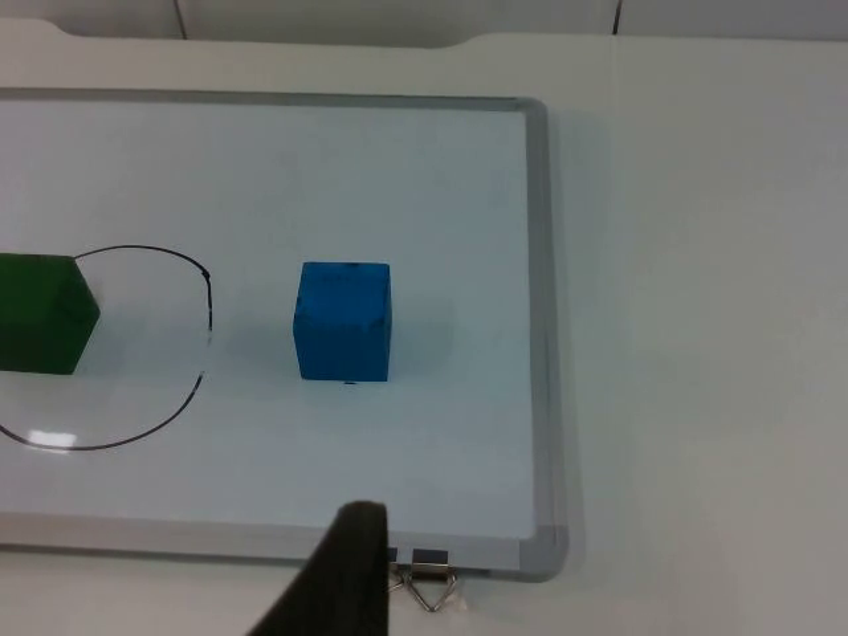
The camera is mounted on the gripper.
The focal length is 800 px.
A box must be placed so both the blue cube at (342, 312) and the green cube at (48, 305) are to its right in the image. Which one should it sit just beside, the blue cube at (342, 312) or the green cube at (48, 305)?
the green cube

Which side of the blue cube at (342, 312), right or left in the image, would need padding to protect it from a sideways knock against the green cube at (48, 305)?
left

